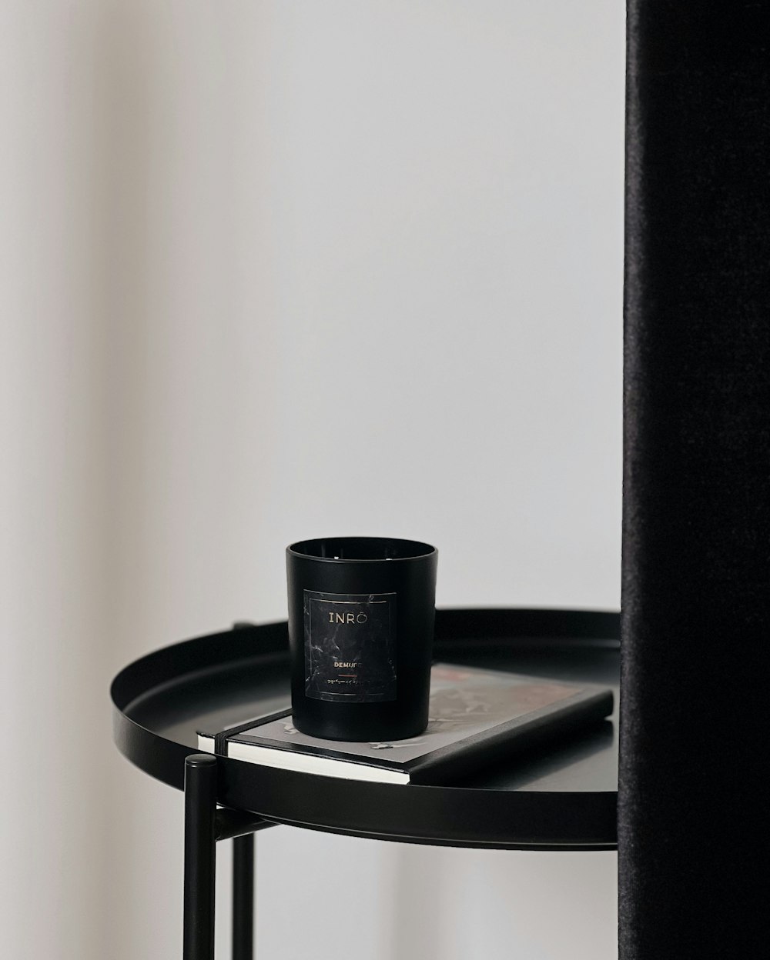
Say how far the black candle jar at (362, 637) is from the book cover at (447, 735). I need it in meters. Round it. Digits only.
0.07
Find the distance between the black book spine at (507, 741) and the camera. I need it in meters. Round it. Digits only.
0.95
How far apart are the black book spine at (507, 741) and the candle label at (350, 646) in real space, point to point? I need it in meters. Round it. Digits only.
0.09
